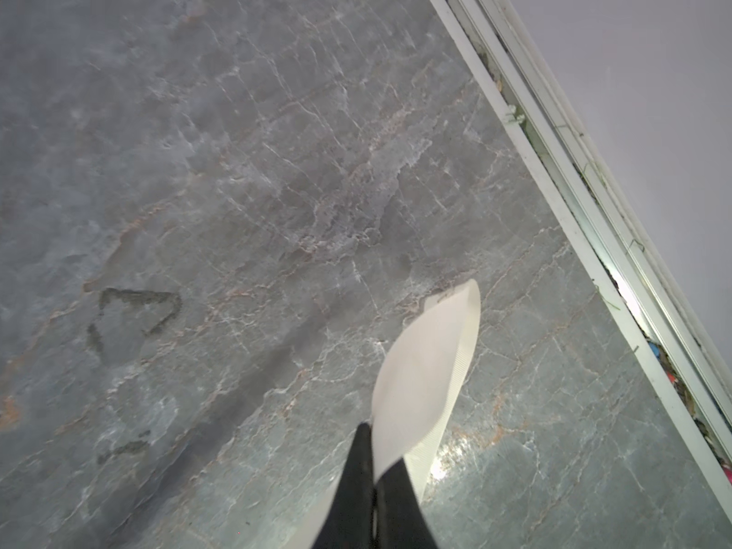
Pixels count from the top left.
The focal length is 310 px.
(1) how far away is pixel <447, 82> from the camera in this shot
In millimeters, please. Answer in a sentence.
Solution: The depth of pixel <447, 82> is 183 mm.
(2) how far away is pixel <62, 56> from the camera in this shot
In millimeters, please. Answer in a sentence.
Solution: The depth of pixel <62, 56> is 170 mm.
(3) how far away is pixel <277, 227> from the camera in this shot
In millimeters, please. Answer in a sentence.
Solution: The depth of pixel <277, 227> is 174 mm.
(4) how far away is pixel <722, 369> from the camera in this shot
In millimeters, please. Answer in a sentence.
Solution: The depth of pixel <722, 369> is 222 mm.
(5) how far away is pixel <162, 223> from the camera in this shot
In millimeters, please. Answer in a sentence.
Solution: The depth of pixel <162, 223> is 170 mm.
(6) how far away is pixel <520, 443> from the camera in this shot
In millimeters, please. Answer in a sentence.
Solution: The depth of pixel <520, 443> is 178 mm.
